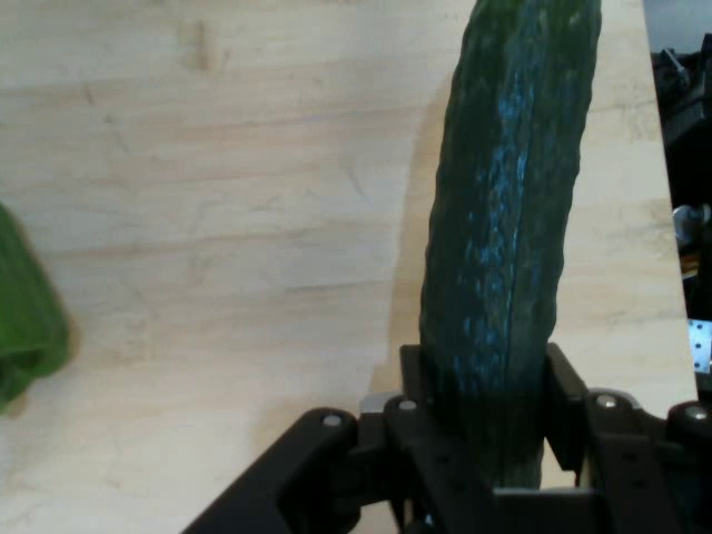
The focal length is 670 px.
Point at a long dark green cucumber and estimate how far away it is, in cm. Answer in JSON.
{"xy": [520, 97], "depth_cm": 14.5}
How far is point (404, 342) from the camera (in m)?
0.258
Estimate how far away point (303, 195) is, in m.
0.270
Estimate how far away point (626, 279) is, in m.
0.256
